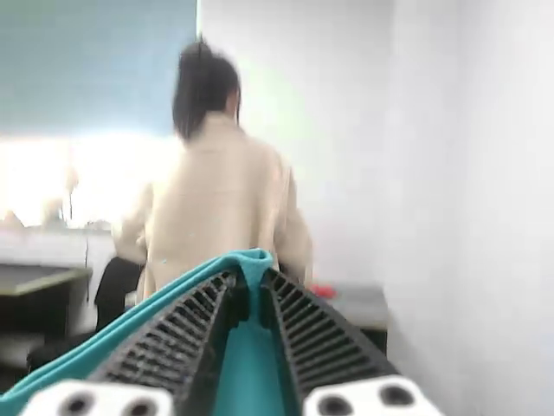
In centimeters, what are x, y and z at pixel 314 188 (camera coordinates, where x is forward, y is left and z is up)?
(121.7, -13.2, 4.7)

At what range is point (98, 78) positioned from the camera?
4.589 feet

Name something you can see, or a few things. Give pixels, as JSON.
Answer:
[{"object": "teal shirt", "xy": [247, 347]}]

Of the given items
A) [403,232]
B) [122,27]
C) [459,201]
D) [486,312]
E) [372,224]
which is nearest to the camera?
[486,312]

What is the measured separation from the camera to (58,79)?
1411 mm

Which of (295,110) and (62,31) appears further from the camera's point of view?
(62,31)

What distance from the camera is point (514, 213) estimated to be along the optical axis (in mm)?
624

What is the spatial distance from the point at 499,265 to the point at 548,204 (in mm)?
150

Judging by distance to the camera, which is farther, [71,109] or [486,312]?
[71,109]

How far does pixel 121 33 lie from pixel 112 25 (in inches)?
1.61

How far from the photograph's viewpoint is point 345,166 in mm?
1198

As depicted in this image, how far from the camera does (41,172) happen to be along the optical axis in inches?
56.98

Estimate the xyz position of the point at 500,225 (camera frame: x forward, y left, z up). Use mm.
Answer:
(660, -382, -37)

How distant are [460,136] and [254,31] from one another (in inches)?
27.93

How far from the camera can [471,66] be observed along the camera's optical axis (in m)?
0.795

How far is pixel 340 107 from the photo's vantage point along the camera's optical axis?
1.192 meters

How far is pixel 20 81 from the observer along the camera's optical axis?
142.1 centimetres

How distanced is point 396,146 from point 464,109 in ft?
0.821
